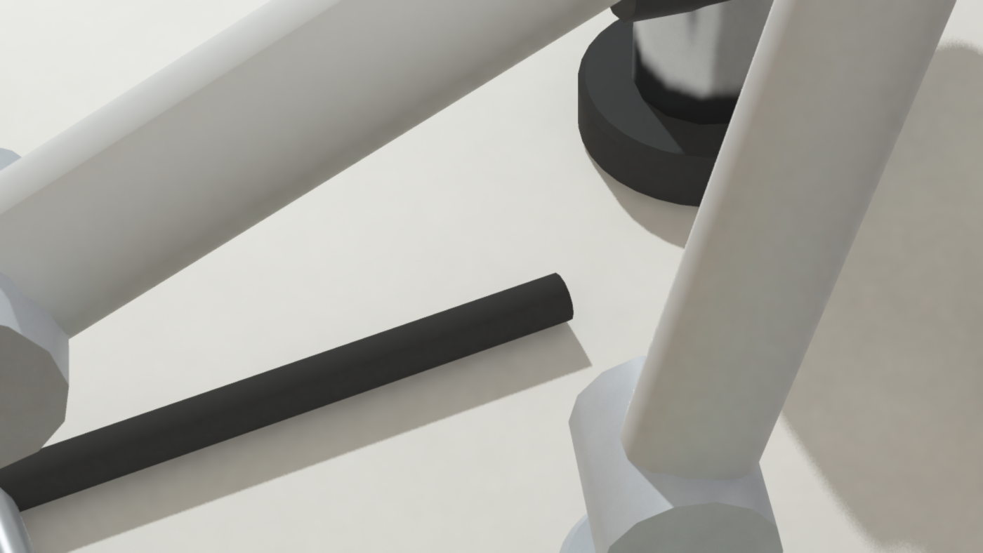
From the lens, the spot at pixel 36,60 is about 1283mm away.
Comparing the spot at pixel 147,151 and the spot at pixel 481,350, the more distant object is the spot at pixel 481,350.
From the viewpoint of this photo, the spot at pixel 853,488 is 1052mm away.
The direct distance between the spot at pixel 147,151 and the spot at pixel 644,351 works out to 461mm.
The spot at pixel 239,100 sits 692mm from the camera.
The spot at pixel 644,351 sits 1116mm from the camera.
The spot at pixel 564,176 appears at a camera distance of 1205mm.
